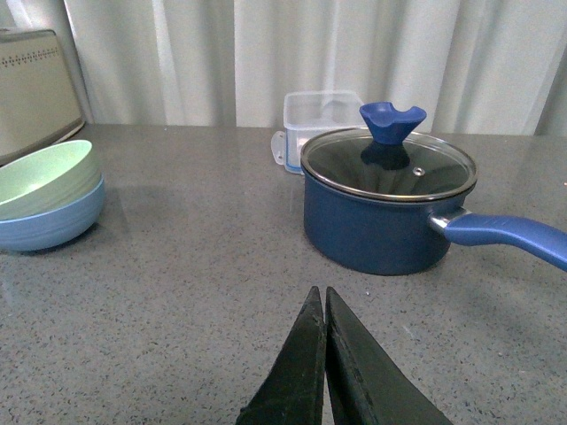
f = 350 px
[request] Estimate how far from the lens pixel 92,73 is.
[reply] Roughly 689 mm.
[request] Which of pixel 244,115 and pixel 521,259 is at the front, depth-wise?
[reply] It looks like pixel 521,259 is nearer.
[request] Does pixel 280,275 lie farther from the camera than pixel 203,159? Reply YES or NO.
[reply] NO
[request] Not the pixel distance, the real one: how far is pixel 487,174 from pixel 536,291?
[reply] roughly 271 mm
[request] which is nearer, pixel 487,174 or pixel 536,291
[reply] Pixel 536,291 sits closer.
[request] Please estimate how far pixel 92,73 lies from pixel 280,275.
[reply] approx 616 mm
